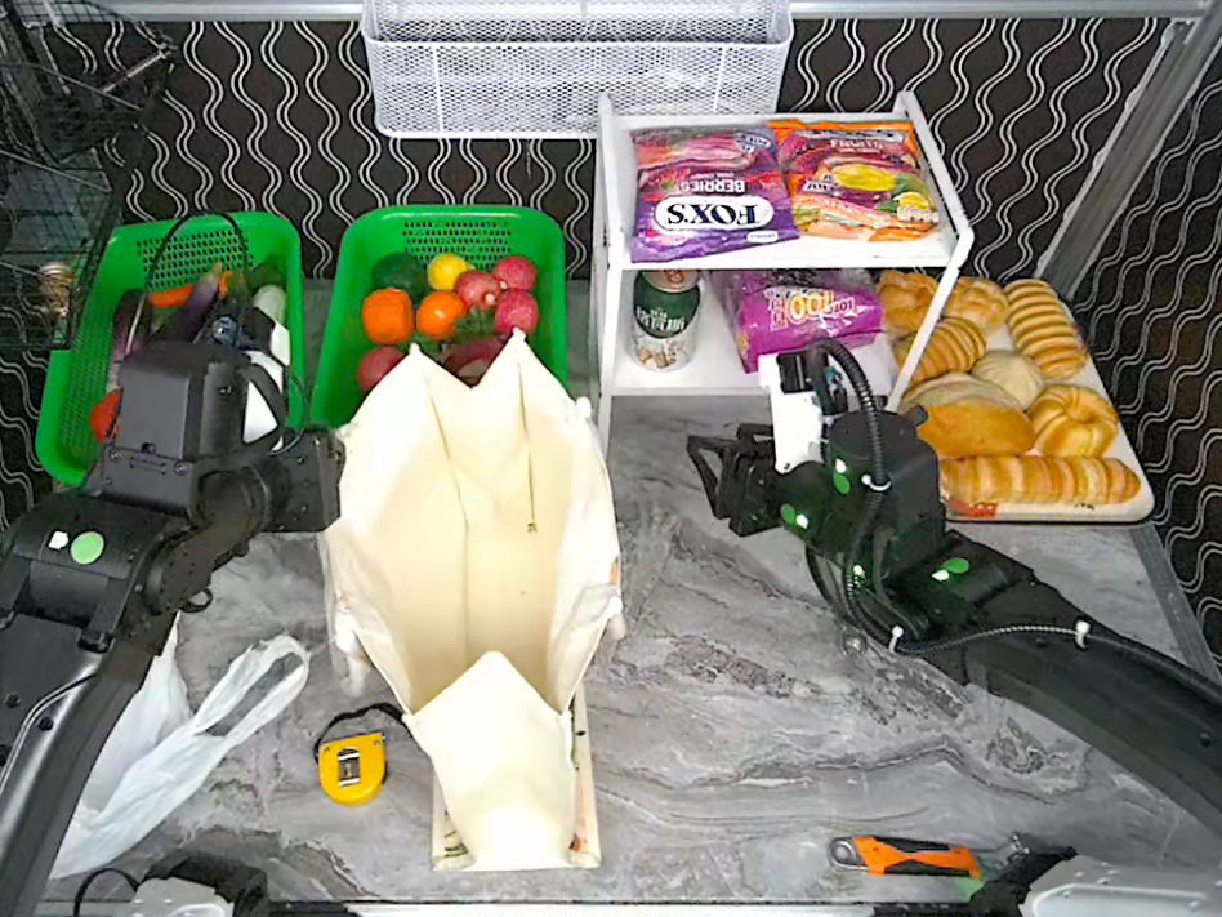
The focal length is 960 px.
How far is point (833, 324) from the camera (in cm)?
89.4
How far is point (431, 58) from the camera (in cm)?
86.6
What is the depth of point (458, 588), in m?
0.944
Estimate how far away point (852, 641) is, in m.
0.927
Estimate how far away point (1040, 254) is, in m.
1.224
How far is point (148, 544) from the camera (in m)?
0.454
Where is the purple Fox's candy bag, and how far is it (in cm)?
(691, 190), 79.4 cm
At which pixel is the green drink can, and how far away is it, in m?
(664, 305), 0.863 m
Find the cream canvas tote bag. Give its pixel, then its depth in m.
(468, 541), 0.989 m
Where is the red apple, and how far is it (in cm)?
(514, 308), 112.6 cm
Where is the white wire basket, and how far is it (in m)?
(437, 54), 0.866 m
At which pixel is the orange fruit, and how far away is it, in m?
(389, 316), 1.128 m
